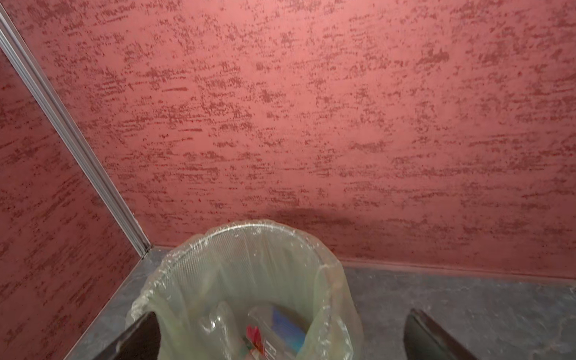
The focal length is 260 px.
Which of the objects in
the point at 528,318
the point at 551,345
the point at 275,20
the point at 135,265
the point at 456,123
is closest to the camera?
the point at 275,20

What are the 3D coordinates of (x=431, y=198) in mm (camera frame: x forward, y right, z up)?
(543, 296, -35)

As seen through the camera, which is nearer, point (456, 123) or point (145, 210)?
point (456, 123)

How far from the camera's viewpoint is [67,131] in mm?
643

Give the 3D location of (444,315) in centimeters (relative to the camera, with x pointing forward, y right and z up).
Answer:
(54.7, 32.4, -26.5)

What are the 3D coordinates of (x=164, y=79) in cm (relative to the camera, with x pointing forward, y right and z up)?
(52.0, -25.8, 19.4)

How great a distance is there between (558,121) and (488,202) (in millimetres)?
167

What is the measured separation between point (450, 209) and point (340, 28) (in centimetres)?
40.8

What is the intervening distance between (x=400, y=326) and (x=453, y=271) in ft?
0.629

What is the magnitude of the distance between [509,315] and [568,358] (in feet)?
0.286

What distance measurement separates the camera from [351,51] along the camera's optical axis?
41.9cm

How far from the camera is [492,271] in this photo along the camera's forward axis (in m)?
0.610

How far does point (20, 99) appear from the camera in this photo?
56.5cm

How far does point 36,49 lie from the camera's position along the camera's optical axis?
1.815ft

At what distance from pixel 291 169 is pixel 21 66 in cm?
65.0

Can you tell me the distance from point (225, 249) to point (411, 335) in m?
0.396

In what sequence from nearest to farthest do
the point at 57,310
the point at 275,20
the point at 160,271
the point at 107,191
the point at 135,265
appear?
the point at 160,271
the point at 275,20
the point at 57,310
the point at 107,191
the point at 135,265

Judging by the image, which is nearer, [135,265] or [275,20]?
[275,20]

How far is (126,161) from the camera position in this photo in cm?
68.6

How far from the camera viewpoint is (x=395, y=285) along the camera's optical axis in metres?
0.618

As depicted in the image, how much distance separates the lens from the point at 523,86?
0.404 metres

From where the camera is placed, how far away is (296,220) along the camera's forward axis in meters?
0.662
